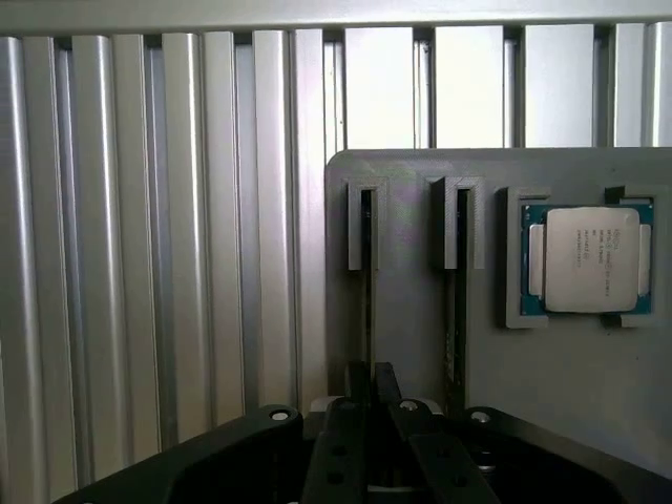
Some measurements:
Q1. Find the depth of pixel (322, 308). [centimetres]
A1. roughly 18.5 centimetres

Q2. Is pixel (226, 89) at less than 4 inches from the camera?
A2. no

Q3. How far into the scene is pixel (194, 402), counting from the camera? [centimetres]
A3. roughly 18.8 centimetres

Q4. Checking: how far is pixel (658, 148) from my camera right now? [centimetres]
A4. roughly 17.5 centimetres

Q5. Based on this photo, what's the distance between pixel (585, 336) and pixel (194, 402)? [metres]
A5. roughly 0.177 metres

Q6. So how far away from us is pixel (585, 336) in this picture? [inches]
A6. roughly 7.0 inches

